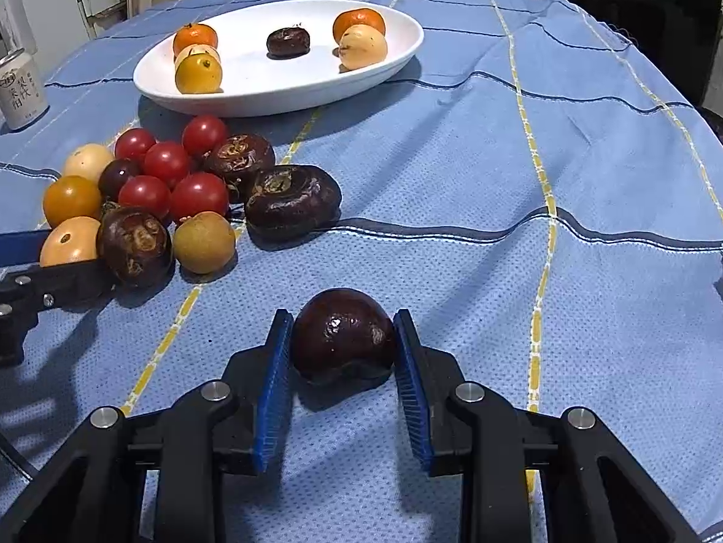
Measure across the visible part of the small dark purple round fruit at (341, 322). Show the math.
True size ≈ 2.8 cm
Edges: (338, 289), (346, 377)
Apparent size = √((346 - 338)² + (377 - 289)²) = 88 px
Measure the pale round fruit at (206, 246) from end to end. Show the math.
True size ≈ 2.7 cm
Edges: (189, 218), (220, 269)
Apparent size = √((220 - 189)² + (269 - 218)²) = 60 px
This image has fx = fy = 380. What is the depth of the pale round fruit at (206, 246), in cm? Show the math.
Distance from the camera = focal length · true size / apparent size = 380 · 2.7 / 60 = 17.1 cm
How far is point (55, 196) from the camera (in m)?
0.166
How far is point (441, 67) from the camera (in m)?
0.310
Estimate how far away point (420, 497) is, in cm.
9.5
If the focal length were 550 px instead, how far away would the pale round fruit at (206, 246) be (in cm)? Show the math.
Distance from the camera = focal length · true size / apparent size = 550 · 2.7 / 60 = 24.8 cm
